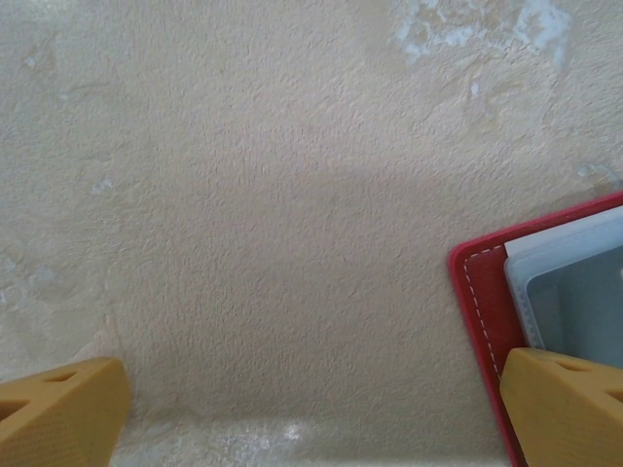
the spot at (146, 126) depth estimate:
0.10 m
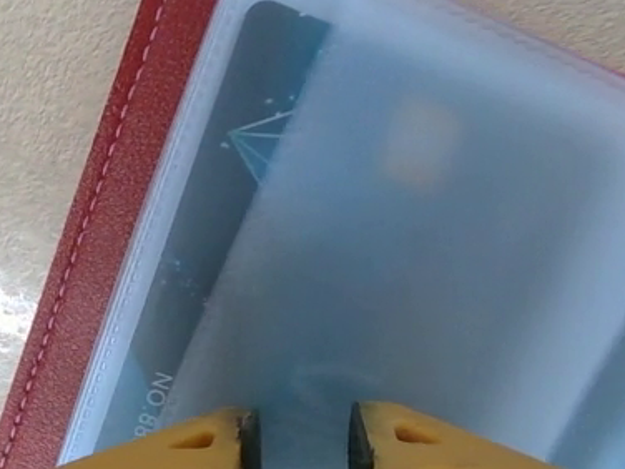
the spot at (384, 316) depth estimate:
0.10 m
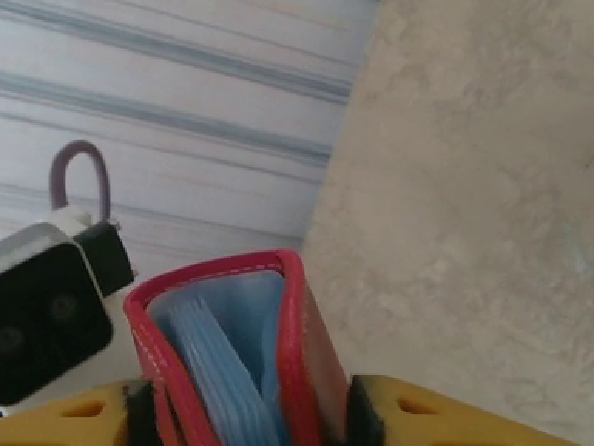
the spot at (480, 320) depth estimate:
0.38 m
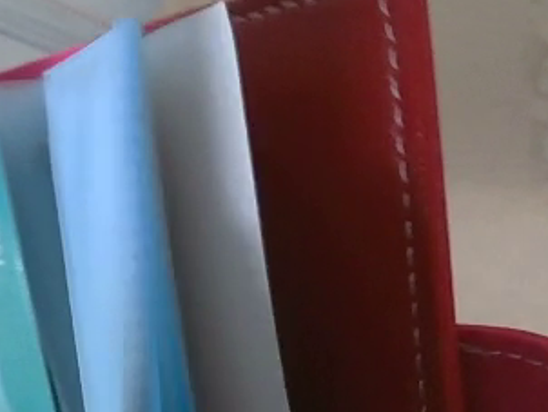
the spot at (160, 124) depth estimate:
0.10 m
